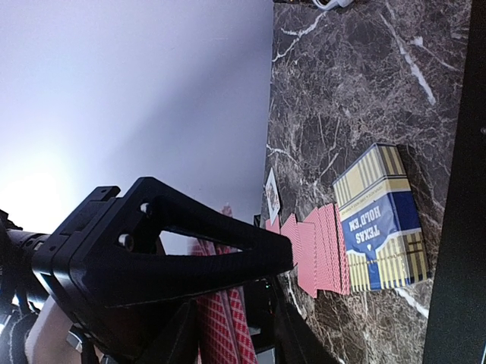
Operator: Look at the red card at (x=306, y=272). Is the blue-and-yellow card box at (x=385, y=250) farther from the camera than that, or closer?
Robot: closer
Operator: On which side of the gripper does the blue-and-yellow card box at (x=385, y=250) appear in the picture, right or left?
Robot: right
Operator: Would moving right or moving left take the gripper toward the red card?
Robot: right
